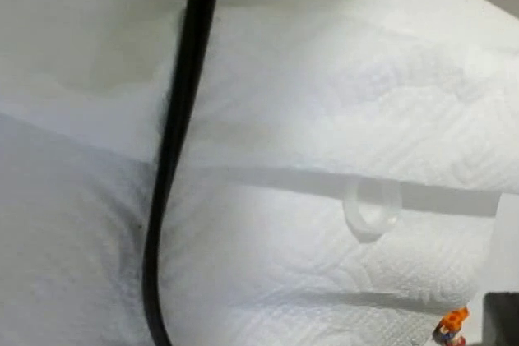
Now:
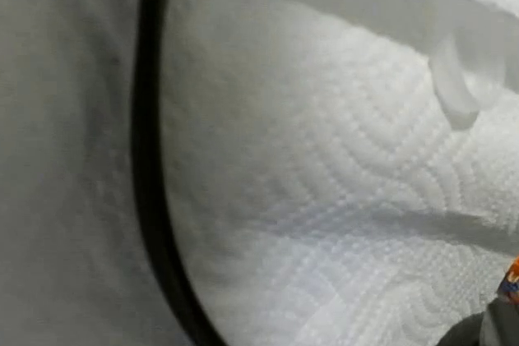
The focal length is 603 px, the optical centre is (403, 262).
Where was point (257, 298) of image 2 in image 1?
[216, 344]
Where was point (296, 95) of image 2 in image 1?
[244, 232]
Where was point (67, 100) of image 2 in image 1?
[110, 248]
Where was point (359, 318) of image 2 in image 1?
out of view
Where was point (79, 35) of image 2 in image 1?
[119, 218]
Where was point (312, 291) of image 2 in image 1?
[255, 340]
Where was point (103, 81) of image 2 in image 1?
[130, 237]
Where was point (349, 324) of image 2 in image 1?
out of view
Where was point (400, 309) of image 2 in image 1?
out of view
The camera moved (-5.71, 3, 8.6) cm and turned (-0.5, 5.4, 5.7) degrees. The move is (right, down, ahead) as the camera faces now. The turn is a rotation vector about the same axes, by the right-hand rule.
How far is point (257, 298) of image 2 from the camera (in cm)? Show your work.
Match in image 1: (216, 344)
Lens distortion: small
Corrected for the turn = (216, 344) rotated by (0.5, -5.4, -5.7) degrees = (161, 363)
Disparity in x = 161 − 257 = -96 px
Pixels from centre = 161 − 403 = -242 px
Depth = (focal length × move right − pixels from centre × move ahead) ÷ disparity = (603 × (-5.71) − (-242) × 8.6) ÷ (-96) = (-3443.13 − (-2081.2)) ÷ (-96) = -1361.93 ÷ (-96) = 14.2 cm
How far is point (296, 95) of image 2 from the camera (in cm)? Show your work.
Match in image 1: (244, 232)
Lens distortion: small
Corrected for the turn = (244, 232) rotated by (0.5, -5.4, -5.7) degrees = (179, 245)
Disparity in y = 245 − 95 = 150 px
Pixels from centre = 245 − 262 = -17 px
Depth = (focal length × move down − pixels from centre × move ahead) ÷ disparity = (603 × 3 − (-17) × 8.6) ÷ 150 = (1809 − (-146.2)) ÷ 150 = 1955.2 ÷ 150 = 13.0 cm
